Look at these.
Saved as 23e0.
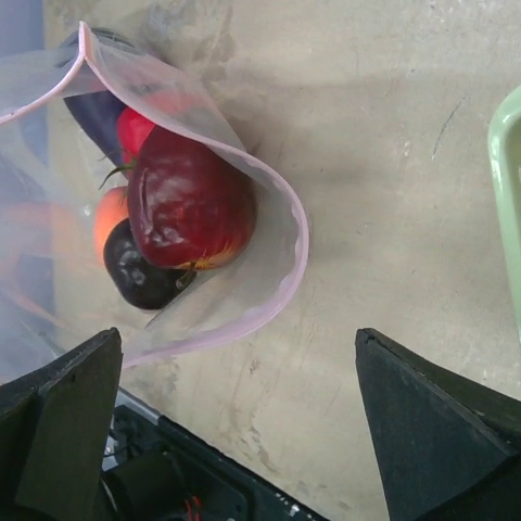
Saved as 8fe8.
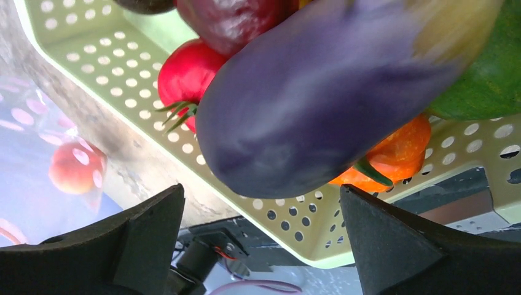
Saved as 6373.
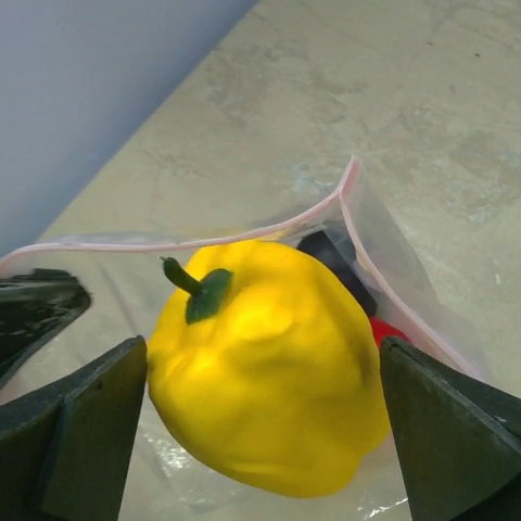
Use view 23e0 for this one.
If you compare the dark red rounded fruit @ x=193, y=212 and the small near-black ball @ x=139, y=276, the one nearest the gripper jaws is the dark red rounded fruit.
